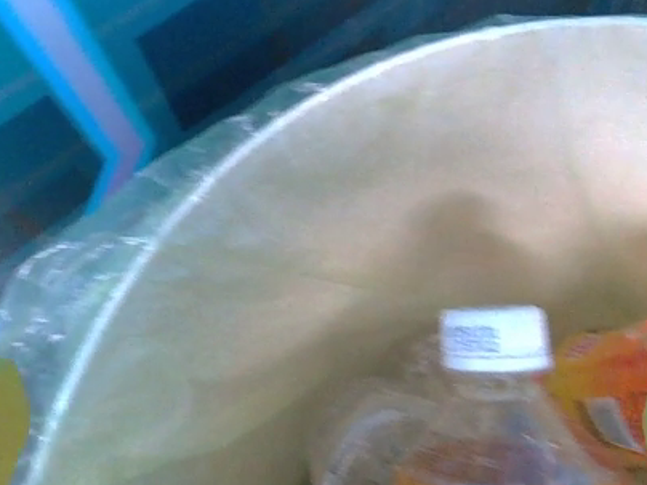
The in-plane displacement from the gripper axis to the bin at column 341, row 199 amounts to 2 millimetres right and 27 millimetres down.
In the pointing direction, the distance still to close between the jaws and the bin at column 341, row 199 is 105 millimetres.
